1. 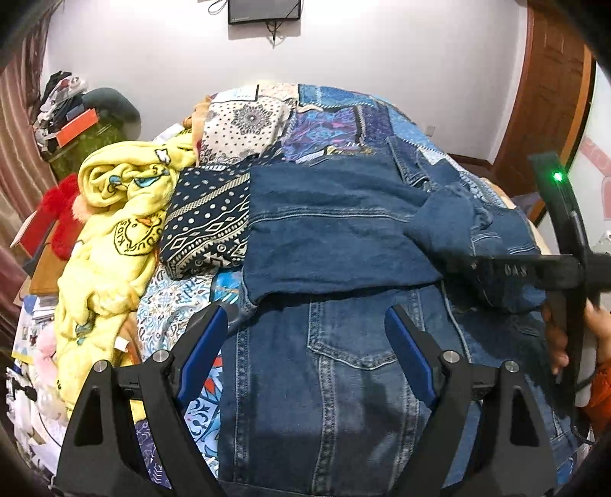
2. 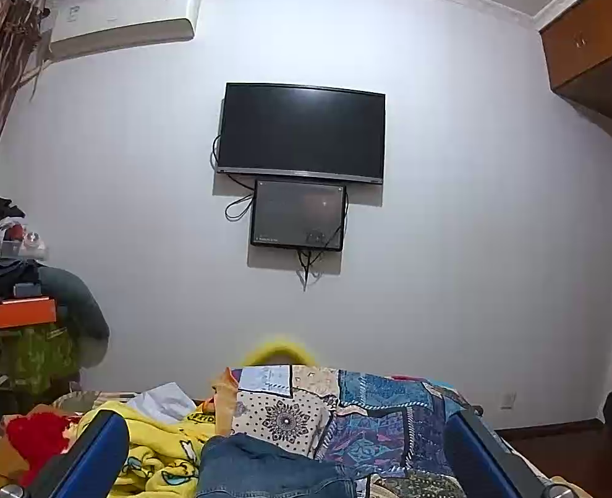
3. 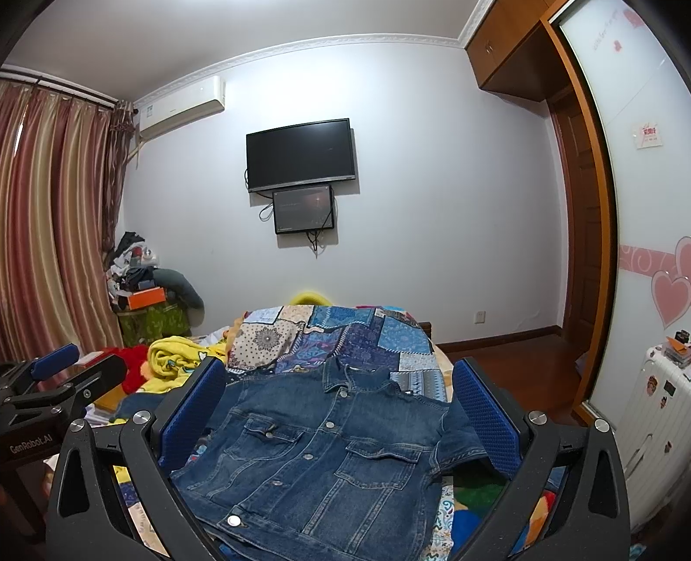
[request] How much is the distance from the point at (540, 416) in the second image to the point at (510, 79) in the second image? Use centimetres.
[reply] 198.7 cm
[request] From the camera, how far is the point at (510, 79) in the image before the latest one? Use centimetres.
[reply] 181.5 cm
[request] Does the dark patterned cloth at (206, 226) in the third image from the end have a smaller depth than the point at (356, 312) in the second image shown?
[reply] yes
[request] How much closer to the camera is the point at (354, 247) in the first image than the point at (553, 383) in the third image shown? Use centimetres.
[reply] 96.6 cm
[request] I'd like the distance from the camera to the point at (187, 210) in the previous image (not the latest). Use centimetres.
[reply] 170.1 cm
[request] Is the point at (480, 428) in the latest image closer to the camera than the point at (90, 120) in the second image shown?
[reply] yes
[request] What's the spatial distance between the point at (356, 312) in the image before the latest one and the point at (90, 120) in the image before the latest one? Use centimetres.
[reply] 167.0 cm
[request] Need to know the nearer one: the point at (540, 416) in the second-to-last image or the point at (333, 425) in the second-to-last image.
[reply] the point at (333, 425) in the second-to-last image
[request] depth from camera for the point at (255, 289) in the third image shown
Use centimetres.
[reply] 189.9 cm
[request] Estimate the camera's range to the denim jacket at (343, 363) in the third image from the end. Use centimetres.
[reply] 17.8 cm
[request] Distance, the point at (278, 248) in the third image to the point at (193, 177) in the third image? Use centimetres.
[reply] 93.7 cm
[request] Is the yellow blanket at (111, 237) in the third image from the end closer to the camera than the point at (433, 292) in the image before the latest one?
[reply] yes
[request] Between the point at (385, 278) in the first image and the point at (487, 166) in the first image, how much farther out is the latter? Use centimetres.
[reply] 153.8 cm
